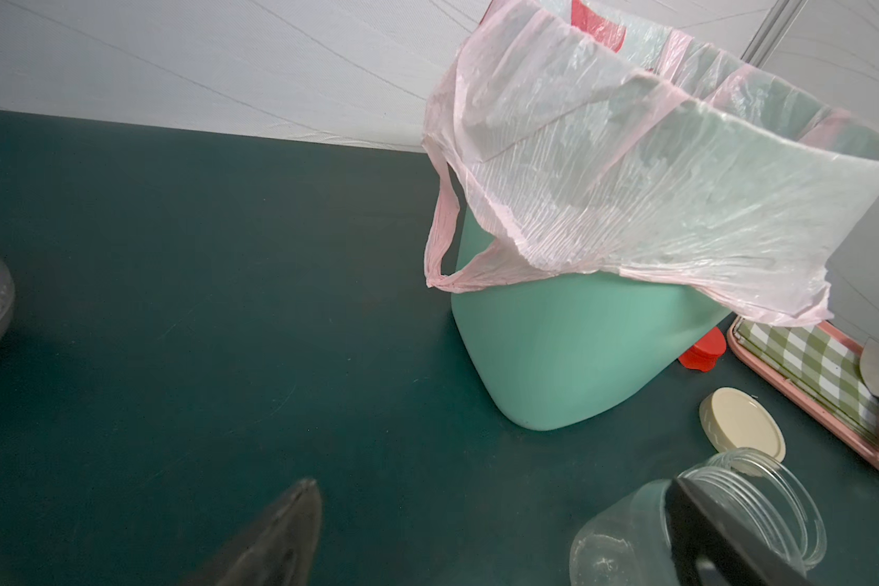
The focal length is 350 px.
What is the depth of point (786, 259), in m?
0.169
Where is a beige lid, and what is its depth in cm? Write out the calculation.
Location: (736, 423)
Edges: (699, 415), (778, 428)
Apparent size = √((778 − 699)² + (428 − 415)²) = 80 px
Physical size ≈ 8.6 cm
Distance = focal length × physical size / apparent size = 350 × 8.6 / 80 = 37.6 cm
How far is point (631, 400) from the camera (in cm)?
36.9
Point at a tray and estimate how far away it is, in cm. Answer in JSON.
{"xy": [771, 376], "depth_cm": 43.6}
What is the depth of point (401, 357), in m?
0.330
